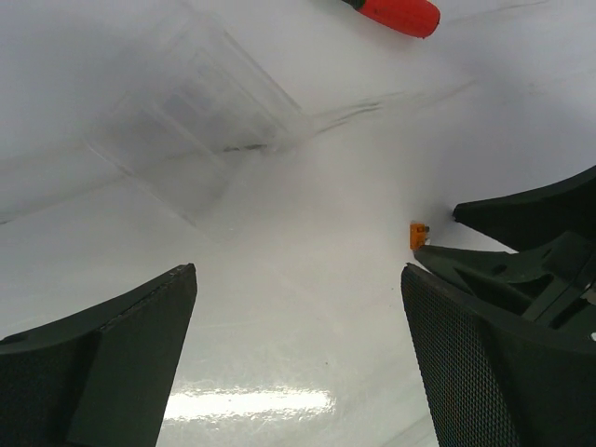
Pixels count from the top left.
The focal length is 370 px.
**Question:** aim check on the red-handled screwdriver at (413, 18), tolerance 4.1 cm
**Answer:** no

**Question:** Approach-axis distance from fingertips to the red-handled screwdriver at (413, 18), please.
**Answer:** Roughly 0.174 m ahead of the tips.

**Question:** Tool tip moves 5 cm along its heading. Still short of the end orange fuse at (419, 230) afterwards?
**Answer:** yes

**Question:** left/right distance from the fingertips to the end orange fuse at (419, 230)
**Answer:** I'd say 0.096 m to the right.

